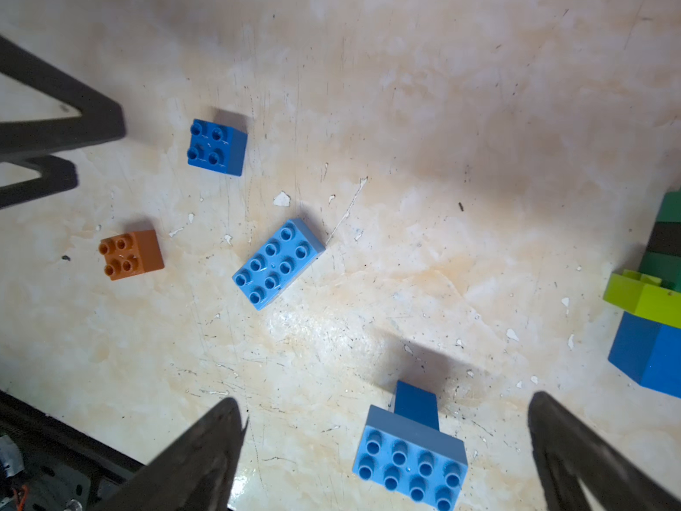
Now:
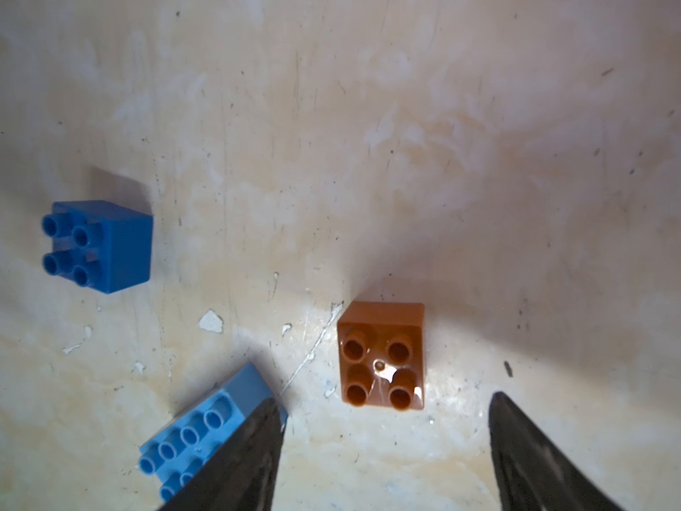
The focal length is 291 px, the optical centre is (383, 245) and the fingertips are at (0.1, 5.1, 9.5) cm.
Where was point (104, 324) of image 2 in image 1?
[203, 210]
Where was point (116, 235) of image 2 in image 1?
[233, 137]
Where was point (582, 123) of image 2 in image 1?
[489, 71]
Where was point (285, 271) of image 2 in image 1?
[332, 161]
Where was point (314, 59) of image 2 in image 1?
[352, 40]
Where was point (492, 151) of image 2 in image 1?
[447, 87]
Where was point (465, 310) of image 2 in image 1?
[436, 175]
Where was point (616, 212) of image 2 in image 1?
[508, 114]
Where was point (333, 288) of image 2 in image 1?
[361, 169]
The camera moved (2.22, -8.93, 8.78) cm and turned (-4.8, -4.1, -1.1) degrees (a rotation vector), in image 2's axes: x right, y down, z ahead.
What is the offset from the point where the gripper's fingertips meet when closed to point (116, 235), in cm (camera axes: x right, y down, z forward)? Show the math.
Match in image 1: (233, 137)
Lens distortion: small
With the camera's turn undone = (233, 137) rotated by (4.8, 4.1, 1.1) degrees = (256, 110)
Shift in x = 256 - 116 = 140 px
Pixels from centre = 256 - 383 = -127 px
Depth = (focal length * move right - pixels from centre * move ahead) / shift = (291 * 2.22 - (-127) * 8.78) / 140 = (646.02 - (-1115.06)) / 140 = 1761.08 / 140 = 12.6 cm
Right of the camera = (x - centre x) * depth / focal length = (116 - 383) * 12.6 / 291 = -11.6 cm
Down from the camera = (y - centre y) * depth / focal length = (235 - 245) * 12.6 / 291 = -0.4 cm
Offset = (right, down, depth) - fingertips = (-11.6, -0.4, 12.6) - (0.1, 5.1, 9.5) = (-11.7, -5.5, 3.1) cm
If I closed now, would that point be between the fingertips? no
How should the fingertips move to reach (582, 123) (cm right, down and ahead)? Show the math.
Match in image 1: (489, 71)
Lens distortion: small, but non-square pixels can throw off triangulation
Depth by eye ≈ 9.9 cm
Right of the camera ≈ 6.8 cm
Down from the camera ≈ -3.9 cm
Offset = (right, down, depth) - fingertips = (6.8, -3.9, 9.9) - (0.1, 5.1, 9.5) = (6.7, -9.0, 0.4) cm
If I closed now, would that point be between the fingertips? no
